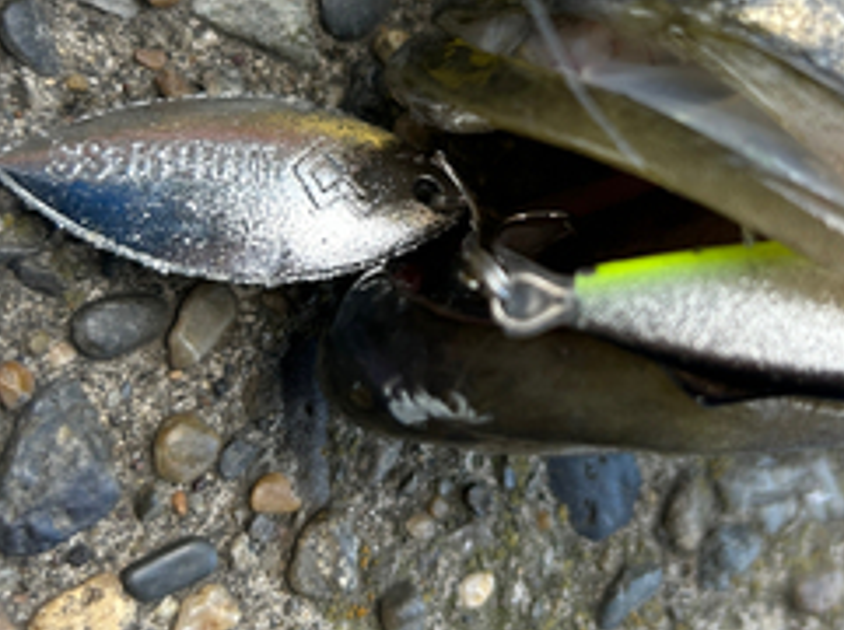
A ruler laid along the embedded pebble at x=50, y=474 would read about 2 cm.
